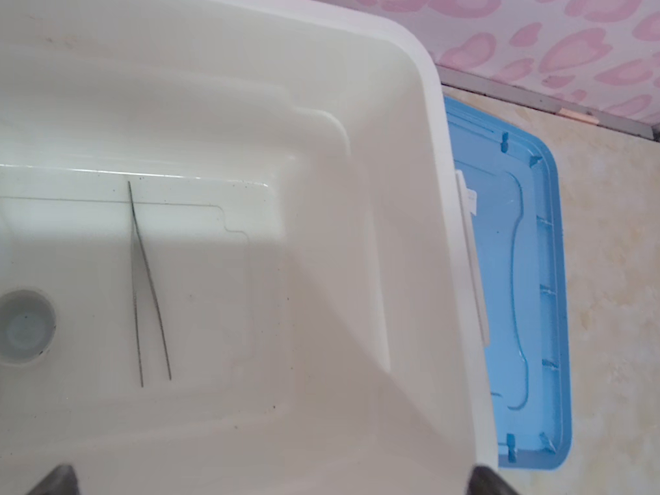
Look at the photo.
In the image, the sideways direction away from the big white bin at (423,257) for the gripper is left.
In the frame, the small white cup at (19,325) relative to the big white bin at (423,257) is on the left.
